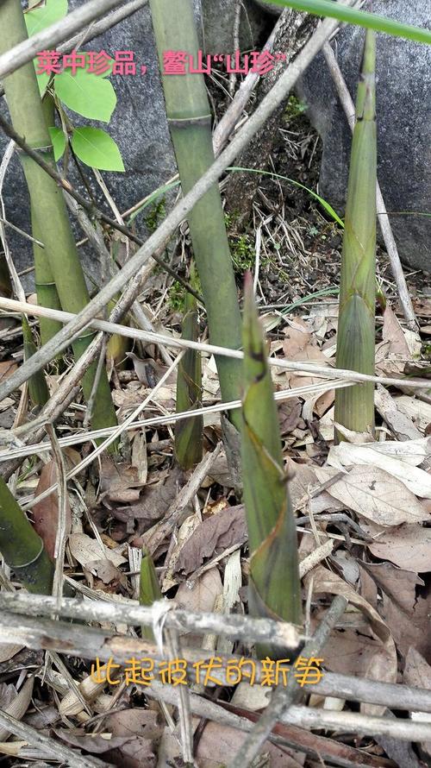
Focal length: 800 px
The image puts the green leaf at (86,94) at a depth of 67.5 cm.
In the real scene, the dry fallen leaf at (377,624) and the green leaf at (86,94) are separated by 48.3 cm, point to point.
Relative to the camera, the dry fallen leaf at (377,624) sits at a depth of 58.0 cm.
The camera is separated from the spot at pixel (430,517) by 63.2 cm.
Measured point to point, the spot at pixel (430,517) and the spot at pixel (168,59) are 39.2 cm apart.
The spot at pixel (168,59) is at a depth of 54.2 cm.
